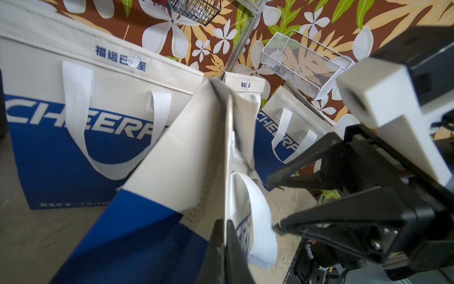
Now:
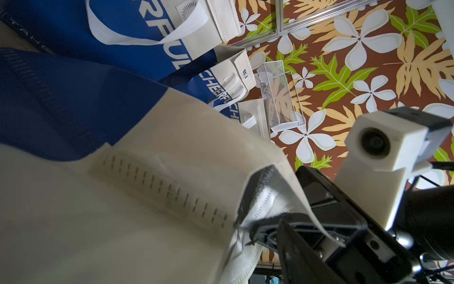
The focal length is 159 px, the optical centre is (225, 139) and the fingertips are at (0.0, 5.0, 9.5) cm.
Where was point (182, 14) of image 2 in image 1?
[152, 109]
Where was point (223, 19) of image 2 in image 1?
[181, 81]
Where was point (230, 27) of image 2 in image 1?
[190, 79]
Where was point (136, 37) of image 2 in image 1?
[139, 153]
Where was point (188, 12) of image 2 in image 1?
[153, 104]
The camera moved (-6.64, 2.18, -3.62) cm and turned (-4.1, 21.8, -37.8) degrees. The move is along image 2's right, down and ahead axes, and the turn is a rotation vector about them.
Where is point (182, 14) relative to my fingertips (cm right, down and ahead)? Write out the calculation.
Same point in image 1: (152, 109)
Lens distortion: small
With the camera's turn undone = (152, 109) rotated by (4.1, -21.8, 37.8) degrees = (114, 15)
Shift in x = 114 − 182 = -68 px
Pixels from centre = 114 − 225 = -111 px
Depth = (focal length × move right − pixels from centre × move ahead) / shift = (159 × (-6.64) − (-111) × (-3.62)) / (-68) = (-1055.76 − 401.82) / (-68) = -1457.58 / (-68) = 21.4 cm
Right of the camera ≈ -5.8 cm
Down from the camera ≈ -15.7 cm
Offset = (right, down, depth) − fingertips = (-5.8, -15.7, 21.4) − (0.0, 5.0, 9.5) = (-5.8, -20.7, 11.9) cm
Would the fingertips close on that exact spot? no
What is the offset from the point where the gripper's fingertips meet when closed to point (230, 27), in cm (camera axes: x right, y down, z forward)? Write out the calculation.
Same point in image 1: (190, 79)
Lens distortion: small
With the camera's turn undone = (190, 79) rotated by (4.1, -21.8, 37.8) degrees = (179, 27)
Shift in x = 179 − 230 = -51 px
Pixels from centre = 179 − 225 = -46 px
Depth = (focal length × move right − pixels from centre × move ahead) / shift = (159 × (-6.64) − (-46) × (-3.62)) / (-51) = (-1055.76 − 166.52) / (-51) = -1222.28 / (-51) = 24.0 cm
Right of the camera ≈ 0.8 cm
Down from the camera ≈ -15.8 cm
Offset = (right, down, depth) − fingertips = (0.8, -15.8, 24.0) − (0.0, 5.0, 9.5) = (0.8, -20.8, 14.5) cm
Would the fingertips close on that exact spot? no
